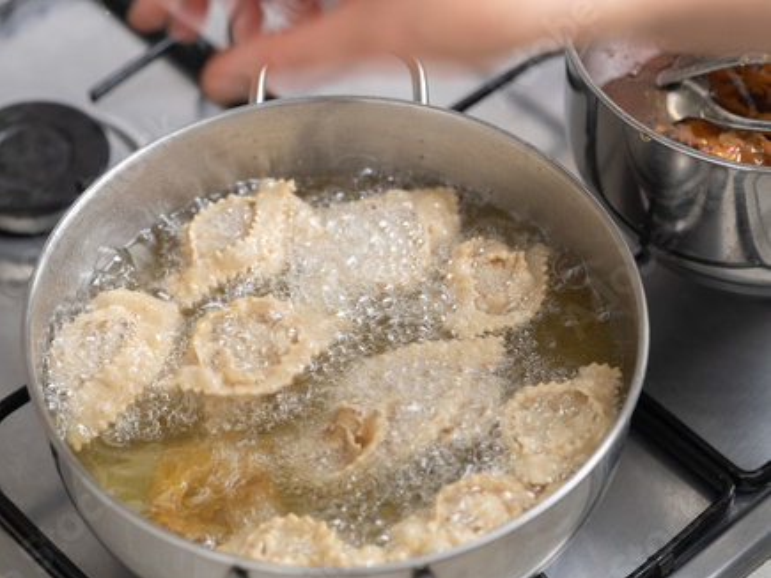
[request] So how long's the fried pastry at x=408, y=406?
[A] 5.0 centimetres [B] 15.1 centimetres [C] 7.2 centimetres [D] 10.4 centimetres
[reply] [D] 10.4 centimetres
[request] Would a 10 centimetres slot accommodate the metal pot rim at x=373, y=570 widthwise?
[A] No [B] Yes
[reply] [A] No
[request] Looking at the picture, what's the actual width of the orange food at x=211, y=490?
[A] 5.4 centimetres [B] 49.5 centimetres [C] 11.3 centimetres [D] 23.6 centimetres
[reply] [A] 5.4 centimetres
[request] In terms of depth, which comes first from the camera: the orange food at x=211, y=490 or the black burner cap?
[A] the black burner cap [B] the orange food
[reply] [B] the orange food
[request] Which is the far one, the metal pot rim at x=373, y=570 or the fried pastry at x=408, y=406?
[A] the fried pastry [B] the metal pot rim
[reply] [A] the fried pastry
[request] Distance of the black burner cap at x=31, y=164 relative to the fried pastry at x=408, y=406?
[A] 16.8 centimetres [B] 28.0 centimetres [C] 10.0 centimetres [D] 6.0 centimetres
[reply] [B] 28.0 centimetres
